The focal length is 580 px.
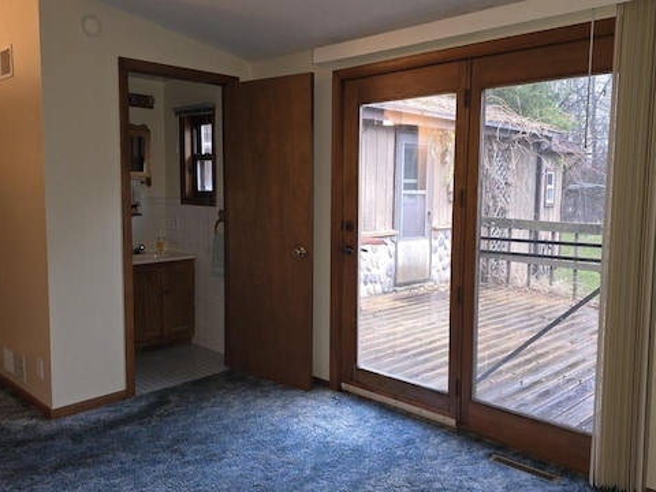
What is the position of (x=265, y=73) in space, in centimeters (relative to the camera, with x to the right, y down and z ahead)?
(-45, -125, 419)

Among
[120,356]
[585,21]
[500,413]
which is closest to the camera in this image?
[585,21]

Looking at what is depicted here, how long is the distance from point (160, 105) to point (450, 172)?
297cm

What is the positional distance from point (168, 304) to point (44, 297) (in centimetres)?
145

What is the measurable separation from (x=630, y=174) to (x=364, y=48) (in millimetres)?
1694

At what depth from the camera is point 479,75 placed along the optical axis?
304 cm

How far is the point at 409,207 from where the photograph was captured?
3495mm

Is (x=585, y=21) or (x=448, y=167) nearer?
(x=585, y=21)

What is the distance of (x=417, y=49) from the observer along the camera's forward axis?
10.7 ft

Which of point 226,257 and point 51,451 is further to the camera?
point 226,257

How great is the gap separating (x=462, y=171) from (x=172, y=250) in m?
2.91

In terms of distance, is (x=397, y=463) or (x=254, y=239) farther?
(x=254, y=239)

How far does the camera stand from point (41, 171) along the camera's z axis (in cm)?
330

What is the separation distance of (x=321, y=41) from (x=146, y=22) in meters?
1.12

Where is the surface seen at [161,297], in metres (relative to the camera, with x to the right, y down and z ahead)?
(-1.37, 0.42, 4.75)

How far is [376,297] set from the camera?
3759mm

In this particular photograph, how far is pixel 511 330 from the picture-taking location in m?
3.10

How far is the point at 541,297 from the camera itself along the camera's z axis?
2.97 meters

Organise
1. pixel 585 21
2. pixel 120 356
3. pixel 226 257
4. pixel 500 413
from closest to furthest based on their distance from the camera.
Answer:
pixel 585 21
pixel 500 413
pixel 120 356
pixel 226 257

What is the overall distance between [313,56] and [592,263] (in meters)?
2.14

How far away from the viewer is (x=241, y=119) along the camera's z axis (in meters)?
4.10

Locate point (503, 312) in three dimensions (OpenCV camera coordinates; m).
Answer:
(0.95, 0.36, 3.10)

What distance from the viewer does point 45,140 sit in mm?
3277
